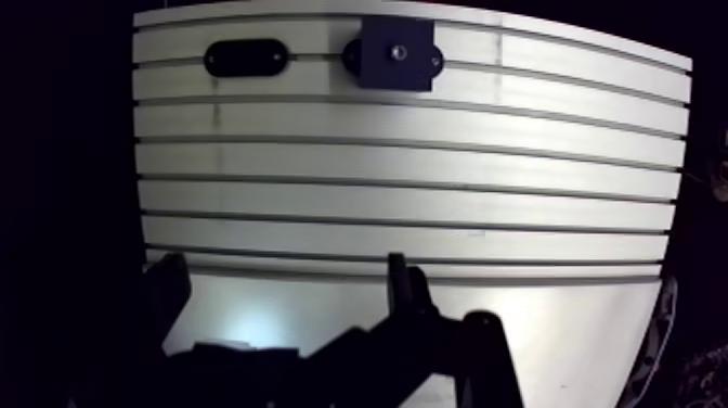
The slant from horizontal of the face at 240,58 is 9 degrees.
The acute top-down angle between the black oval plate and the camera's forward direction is 88 degrees.
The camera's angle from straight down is 14 degrees.
